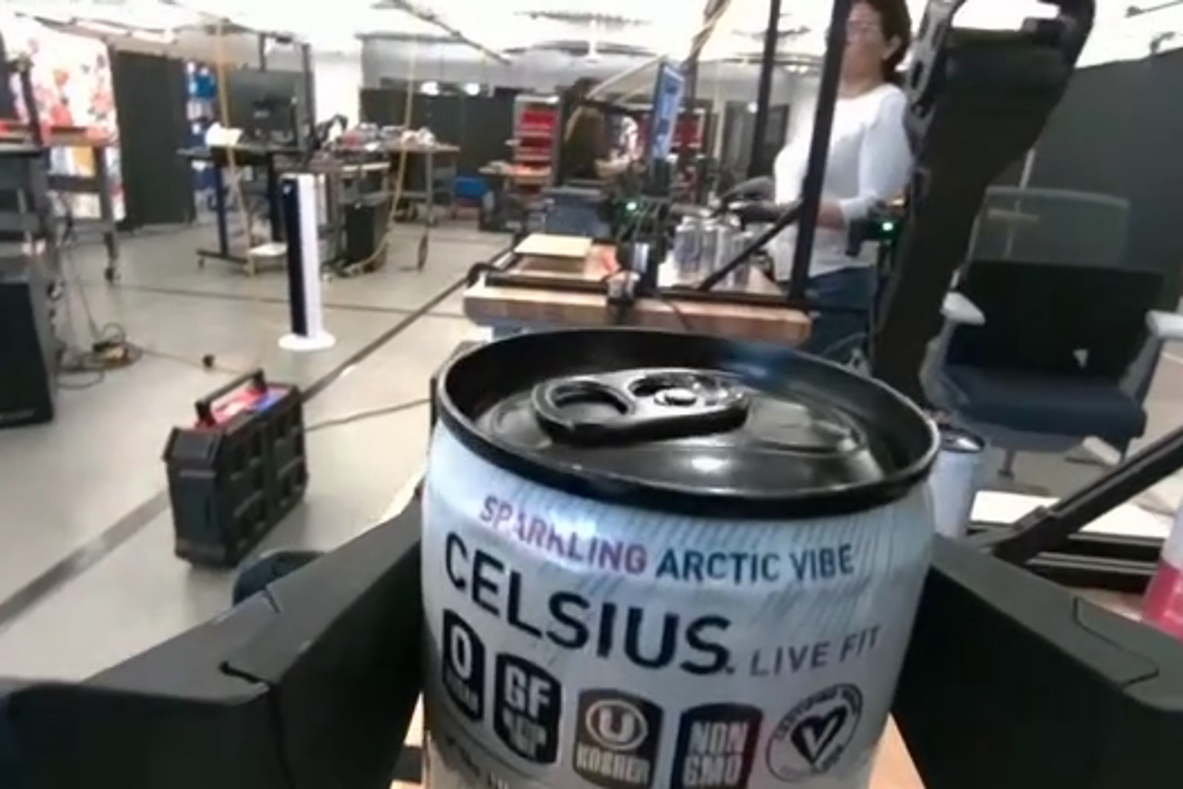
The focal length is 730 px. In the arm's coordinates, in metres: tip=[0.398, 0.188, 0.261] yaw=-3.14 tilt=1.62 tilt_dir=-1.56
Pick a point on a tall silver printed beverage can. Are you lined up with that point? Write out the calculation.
Tall silver printed beverage can: pixel (954, 483)
Where the gripper would land if lowered straight down: (653, 539)
Error right in the image ≈ 0.236 m
Error up in the image ≈ 0.350 m
Image right, in the arm's axes = (cos(yaw), sin(yaw)) = (cos(-3.14), sin(-3.14)) = (-1.000, -0.002)
Image up, in the arm's axes = (-sin(yaw), cos(yaw)) = (0.002, -1.000)
Move = error right × image right + error up × image up = 0.236 × (-1.000, -0.002) + 0.350 × (0.002, -1.000) = (-0.235, -0.350) m
New position = tip + move = (0.398, 0.188) + (-0.235, -0.350) = (0.163, -0.162) m
Distance to move = √((-0.235)² + (-0.350)²) = 0.422 m
Lined up (within 0.02 m)? 0.422 ≥ 0.02, so no
